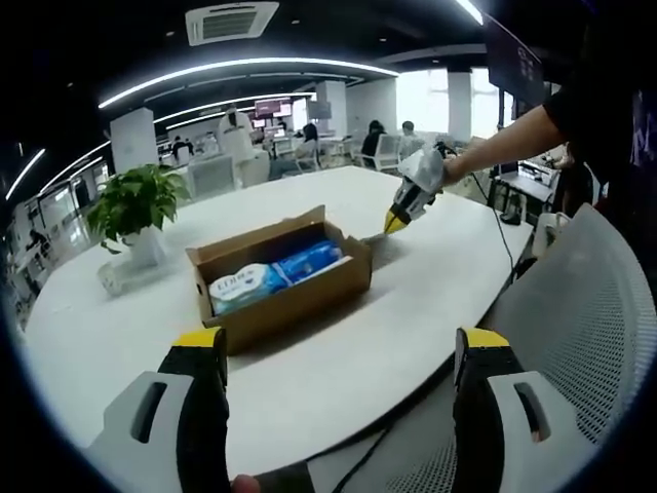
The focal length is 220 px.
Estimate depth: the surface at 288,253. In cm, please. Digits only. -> 44.7
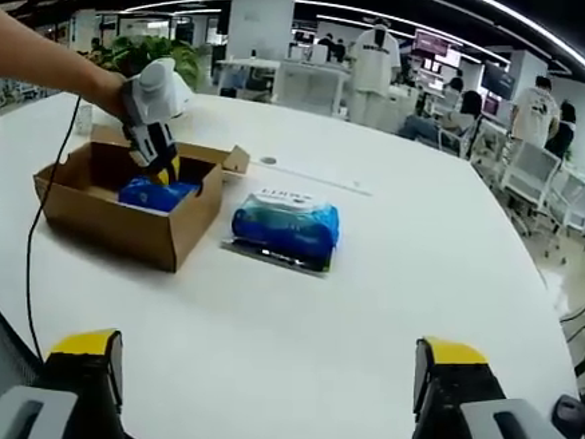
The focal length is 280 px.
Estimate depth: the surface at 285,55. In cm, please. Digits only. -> 501.2
